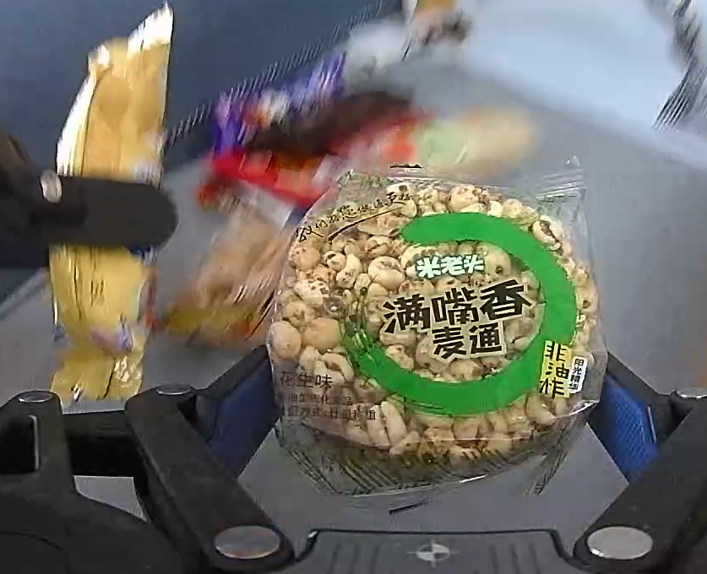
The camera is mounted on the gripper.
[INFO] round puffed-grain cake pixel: (437, 313)
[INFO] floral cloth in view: N
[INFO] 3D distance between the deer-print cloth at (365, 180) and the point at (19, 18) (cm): Deer-print cloth not found
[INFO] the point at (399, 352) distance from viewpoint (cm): 12
